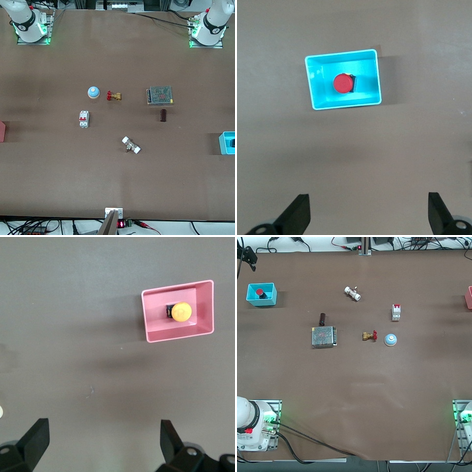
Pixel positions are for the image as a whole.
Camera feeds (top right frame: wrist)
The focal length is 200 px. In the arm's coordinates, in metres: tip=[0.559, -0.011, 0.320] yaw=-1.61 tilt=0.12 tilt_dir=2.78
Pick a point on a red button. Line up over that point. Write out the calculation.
Red button: pixel (343, 83)
Going straight down, the gripper lands at: (383, 119)
Offset right in the image: about -0.075 m
Offset up in the image: about 0.089 m
Image right, in the arm's axes = (cos(yaw), sin(yaw)) = (cos(-1.61), sin(-1.61)) = (-0.039, -0.999)
Image up, in the arm's axes = (-sin(yaw), cos(yaw)) = (0.999, -0.039)
Move = offset right * image right + offset up * image up = -0.075 * (-0.039, -0.999) + 0.089 * (0.999, -0.039) = (0.092, 0.071) m
Goal = tip + move = (0.559, -0.011) + (0.092, 0.071) = (0.651, 0.060) m
Distance to move = sqrt(0.092^2 + 0.071^2) = 0.116 m
Lined up to begin with (within 0.02 m)? 0.116 >= 0.02, so no
